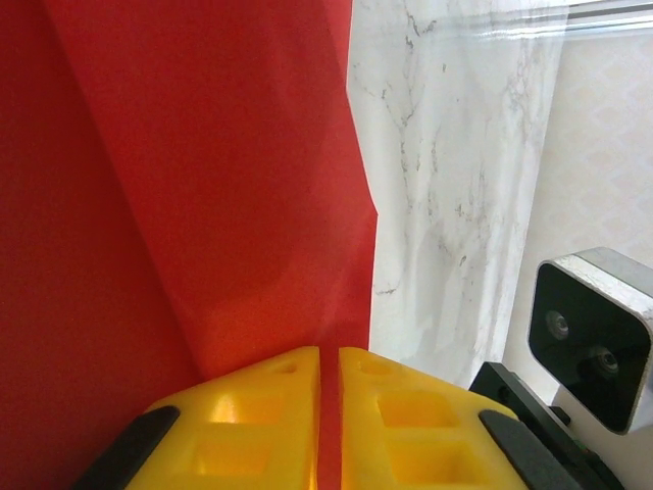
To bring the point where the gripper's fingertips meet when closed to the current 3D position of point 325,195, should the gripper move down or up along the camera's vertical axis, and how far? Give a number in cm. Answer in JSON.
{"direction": "up", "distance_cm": 4.1}

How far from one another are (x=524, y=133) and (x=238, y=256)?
412 millimetres

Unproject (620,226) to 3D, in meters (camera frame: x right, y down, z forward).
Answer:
(0.433, -0.025, 0.579)

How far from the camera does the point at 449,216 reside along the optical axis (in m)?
0.208

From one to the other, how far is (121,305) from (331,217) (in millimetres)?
52

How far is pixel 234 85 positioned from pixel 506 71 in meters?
0.262

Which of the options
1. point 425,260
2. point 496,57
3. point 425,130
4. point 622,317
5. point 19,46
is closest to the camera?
point 19,46

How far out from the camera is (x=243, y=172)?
0.076 metres

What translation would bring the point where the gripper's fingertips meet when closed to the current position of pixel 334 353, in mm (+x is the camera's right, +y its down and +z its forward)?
(1, 0, 13)

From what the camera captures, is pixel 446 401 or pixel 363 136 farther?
pixel 363 136

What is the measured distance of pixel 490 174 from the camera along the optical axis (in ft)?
0.932

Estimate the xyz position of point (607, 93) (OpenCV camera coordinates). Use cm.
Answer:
(43.2, -22.9, 60.4)

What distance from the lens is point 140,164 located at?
60 millimetres

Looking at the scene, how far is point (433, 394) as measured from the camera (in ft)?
0.225

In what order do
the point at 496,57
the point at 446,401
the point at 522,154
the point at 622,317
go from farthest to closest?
the point at 522,154, the point at 496,57, the point at 622,317, the point at 446,401

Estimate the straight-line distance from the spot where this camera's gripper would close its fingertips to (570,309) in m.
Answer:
0.077

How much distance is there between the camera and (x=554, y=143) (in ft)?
2.071

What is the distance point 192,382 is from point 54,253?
35 millimetres

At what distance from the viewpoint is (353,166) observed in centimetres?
10.3

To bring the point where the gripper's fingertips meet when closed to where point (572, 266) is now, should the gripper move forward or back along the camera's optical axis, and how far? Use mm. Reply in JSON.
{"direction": "forward", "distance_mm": 22}

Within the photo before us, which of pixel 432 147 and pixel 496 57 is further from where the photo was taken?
pixel 496 57

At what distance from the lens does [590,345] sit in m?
0.116

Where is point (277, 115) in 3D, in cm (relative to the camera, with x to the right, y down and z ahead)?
(-1.0, -2.5, 8.0)

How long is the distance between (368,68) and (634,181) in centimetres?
64.1

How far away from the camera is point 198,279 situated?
0.237ft

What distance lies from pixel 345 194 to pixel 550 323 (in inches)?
3.20

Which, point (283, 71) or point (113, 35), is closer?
point (113, 35)
